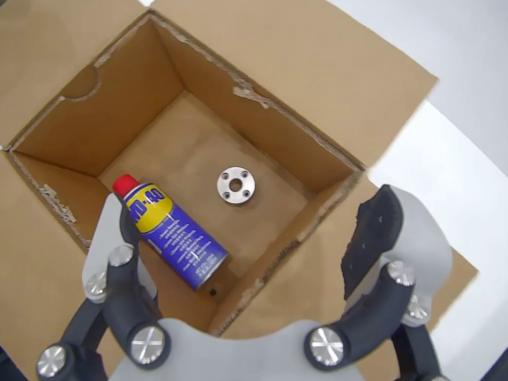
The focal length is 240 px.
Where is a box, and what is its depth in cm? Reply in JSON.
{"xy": [186, 153], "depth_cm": 39.7}
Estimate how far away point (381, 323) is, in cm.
6.1
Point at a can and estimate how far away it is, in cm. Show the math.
Pixel: (171, 231)
Endpoints: (149, 244), (182, 209)
Apparent span = √((182 - 149)² + (244 - 209)²) = 48 px
Physical span ≈ 6.2 cm
Distance from the camera = focal length · physical span / apparent span = 240 · 6.2 / 48 = 31.0 cm
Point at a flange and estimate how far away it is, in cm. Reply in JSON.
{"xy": [236, 184], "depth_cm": 37.2}
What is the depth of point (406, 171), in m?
0.38
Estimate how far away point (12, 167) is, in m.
0.24
